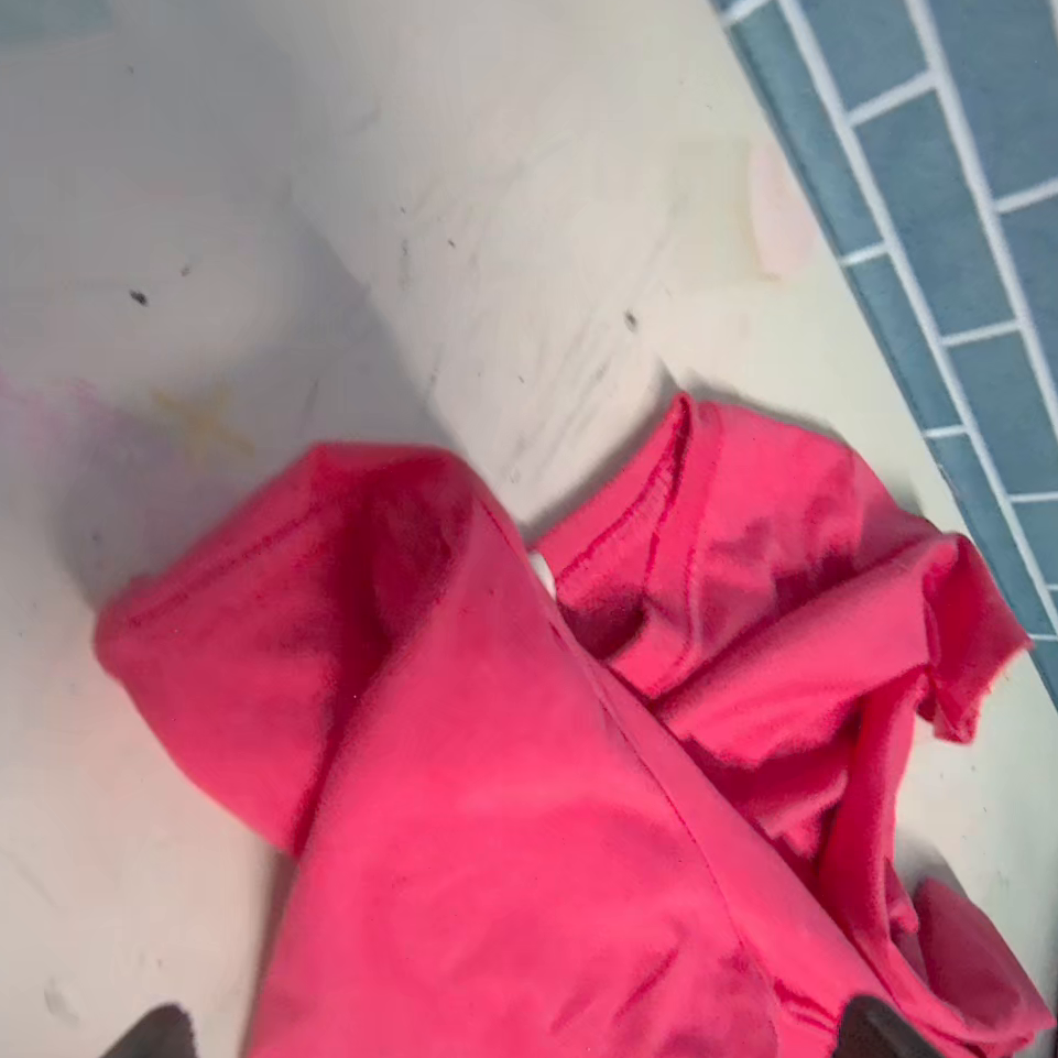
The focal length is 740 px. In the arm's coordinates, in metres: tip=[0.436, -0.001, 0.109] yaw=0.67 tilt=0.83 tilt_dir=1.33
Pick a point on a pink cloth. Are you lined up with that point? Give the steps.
Pink cloth: at (577, 799)
Going straight down, the gripper lands at: (222, 852)
Offset right in the image ≈ 0.084 m
Offset up in the image ≈ 0.002 m
Image right, in the arm's axes = (cos(yaw), sin(yaw)) = (cos(0.67), sin(0.67)) = (0.784, 0.621)
Image up, in the arm's axes = (-sin(yaw), cos(yaw)) = (-0.621, 0.784)
Move = offset right × image right + offset up × image up = 0.084 × (0.784, 0.621) + 0.002 × (-0.621, 0.784) = (0.065, 0.054) m
New position = tip + move = (0.436, -0.001) + (0.065, 0.054) = (0.501, 0.053) m
Length of the move = √(0.065² + 0.054²) = 0.085 m
Lined up (within 0.02 m)? 0.085 ≥ 0.02, so no
